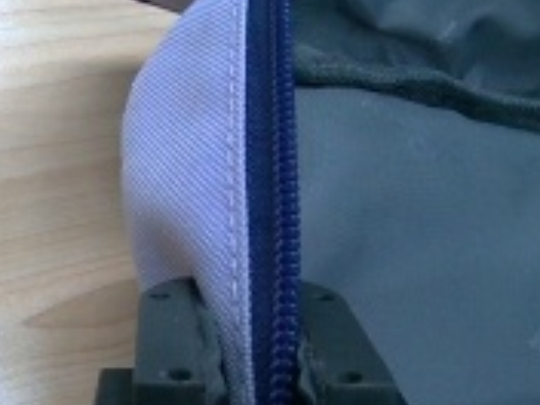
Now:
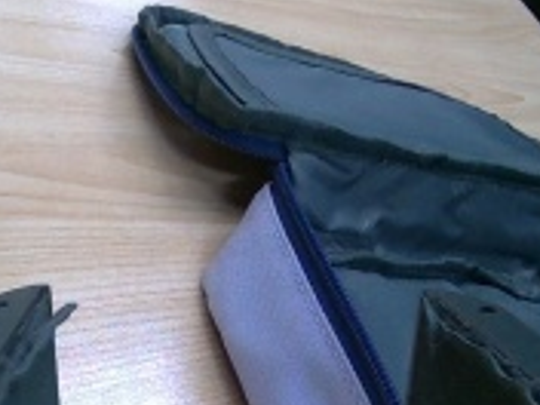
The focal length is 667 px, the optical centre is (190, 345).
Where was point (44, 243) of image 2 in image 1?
out of view
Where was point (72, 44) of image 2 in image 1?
out of view
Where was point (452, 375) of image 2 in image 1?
on the gripper
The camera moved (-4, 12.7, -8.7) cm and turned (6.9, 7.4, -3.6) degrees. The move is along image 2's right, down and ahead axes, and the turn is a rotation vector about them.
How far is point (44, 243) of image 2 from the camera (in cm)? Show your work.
Match in image 1: out of view, so can't triangulate
Estimated depth ≈ 19.2 cm
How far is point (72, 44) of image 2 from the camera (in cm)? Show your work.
Match in image 1: out of view, so can't triangulate
Estimated depth ≈ 24.7 cm
